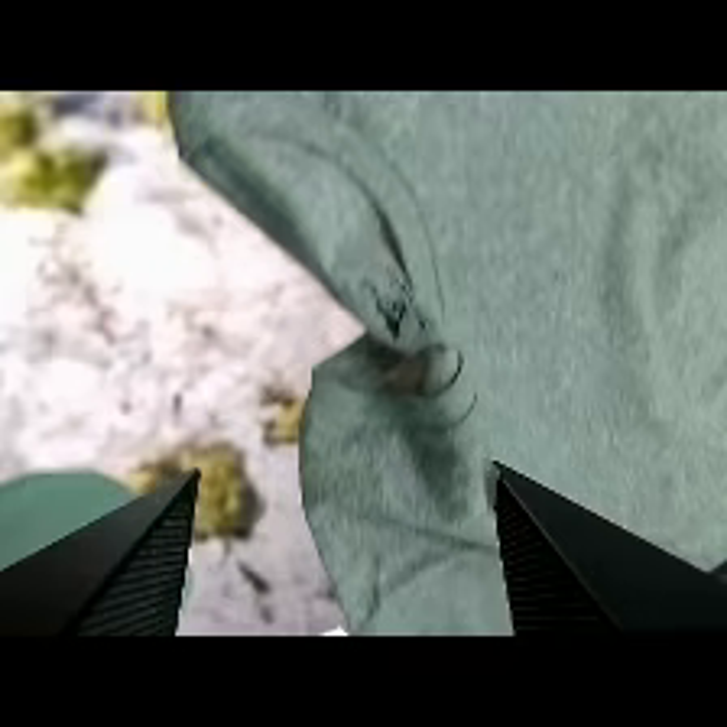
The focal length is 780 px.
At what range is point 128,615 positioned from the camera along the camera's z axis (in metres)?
0.106

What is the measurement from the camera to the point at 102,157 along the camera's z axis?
267 millimetres

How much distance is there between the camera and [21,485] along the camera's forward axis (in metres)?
0.277

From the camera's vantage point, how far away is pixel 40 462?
27.8 centimetres

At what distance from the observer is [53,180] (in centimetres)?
26.2

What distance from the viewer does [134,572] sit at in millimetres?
111

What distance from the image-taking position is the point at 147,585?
0.371 feet
